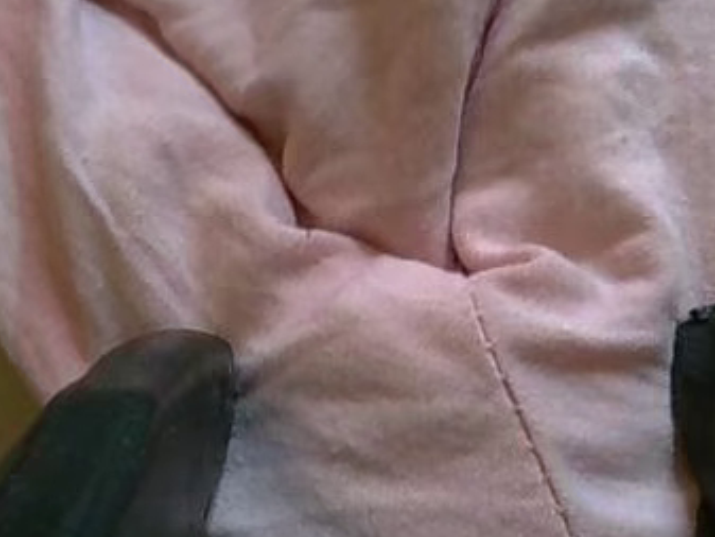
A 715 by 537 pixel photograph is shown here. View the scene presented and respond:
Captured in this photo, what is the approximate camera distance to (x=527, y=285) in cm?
9.5

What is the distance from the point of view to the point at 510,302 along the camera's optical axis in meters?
0.094

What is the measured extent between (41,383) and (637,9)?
88mm

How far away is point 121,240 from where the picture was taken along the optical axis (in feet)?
0.351

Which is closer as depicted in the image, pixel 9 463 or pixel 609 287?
pixel 9 463

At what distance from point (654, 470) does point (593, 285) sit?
0.022 m

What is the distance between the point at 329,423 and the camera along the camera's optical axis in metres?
0.095

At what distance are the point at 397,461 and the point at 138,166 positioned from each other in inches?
1.95

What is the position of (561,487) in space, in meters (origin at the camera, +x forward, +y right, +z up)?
(0.086, 0.021, -0.023)

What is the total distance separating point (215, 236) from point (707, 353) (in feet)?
0.198

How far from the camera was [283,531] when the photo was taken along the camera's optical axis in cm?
9.3

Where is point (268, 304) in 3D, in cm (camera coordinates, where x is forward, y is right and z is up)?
(10.5, -1.1, -0.4)

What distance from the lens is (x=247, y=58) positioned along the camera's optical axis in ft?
0.367

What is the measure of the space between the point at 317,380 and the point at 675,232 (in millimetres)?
46

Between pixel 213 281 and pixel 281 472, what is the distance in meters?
0.026

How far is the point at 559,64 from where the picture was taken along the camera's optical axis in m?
0.102

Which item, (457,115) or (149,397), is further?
(457,115)

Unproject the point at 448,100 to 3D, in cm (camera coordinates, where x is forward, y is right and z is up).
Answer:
(10.3, 1.1, 2.0)

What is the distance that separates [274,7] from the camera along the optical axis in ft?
0.368

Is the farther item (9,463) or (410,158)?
(410,158)

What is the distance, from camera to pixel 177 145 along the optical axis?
110 millimetres
